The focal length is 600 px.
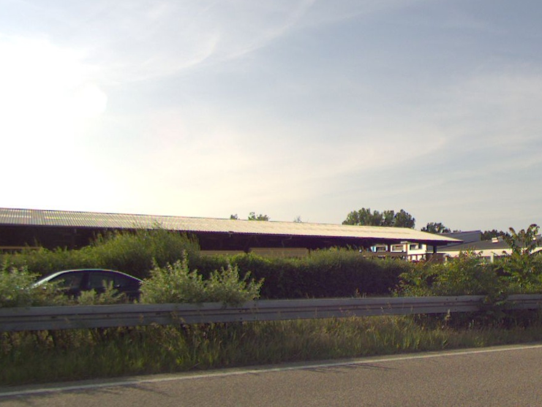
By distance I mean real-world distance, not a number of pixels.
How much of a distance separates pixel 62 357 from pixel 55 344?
0.83 metres

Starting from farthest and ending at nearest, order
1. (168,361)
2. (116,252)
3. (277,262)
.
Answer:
(277,262) → (116,252) → (168,361)

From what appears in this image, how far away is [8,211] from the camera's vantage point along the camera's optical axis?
63.7m

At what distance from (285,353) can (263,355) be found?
1.11ft

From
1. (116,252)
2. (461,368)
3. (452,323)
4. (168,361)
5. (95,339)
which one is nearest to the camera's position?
(461,368)

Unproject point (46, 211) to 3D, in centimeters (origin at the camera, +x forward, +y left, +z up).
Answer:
(6625, 2172, -93)

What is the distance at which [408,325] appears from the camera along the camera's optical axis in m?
10.4

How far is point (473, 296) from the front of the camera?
11.3 m

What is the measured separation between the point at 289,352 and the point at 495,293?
4.92m

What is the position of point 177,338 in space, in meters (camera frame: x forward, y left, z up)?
(8.55, 1.24, -1.77)

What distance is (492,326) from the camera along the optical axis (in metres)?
10.9

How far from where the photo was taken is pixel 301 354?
867cm

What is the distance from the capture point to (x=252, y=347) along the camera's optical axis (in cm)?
873

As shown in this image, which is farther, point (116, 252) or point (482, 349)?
point (116, 252)

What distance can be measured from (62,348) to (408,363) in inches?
178

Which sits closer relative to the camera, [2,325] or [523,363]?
[523,363]

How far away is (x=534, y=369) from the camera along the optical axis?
726cm

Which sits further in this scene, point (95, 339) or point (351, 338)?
point (351, 338)

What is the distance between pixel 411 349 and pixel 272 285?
928 inches

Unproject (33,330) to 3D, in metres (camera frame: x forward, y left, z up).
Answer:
(9.09, 3.20, -1.70)

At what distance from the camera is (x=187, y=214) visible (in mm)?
74157

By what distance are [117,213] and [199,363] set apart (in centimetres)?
6323

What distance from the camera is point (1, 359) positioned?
8.07 meters
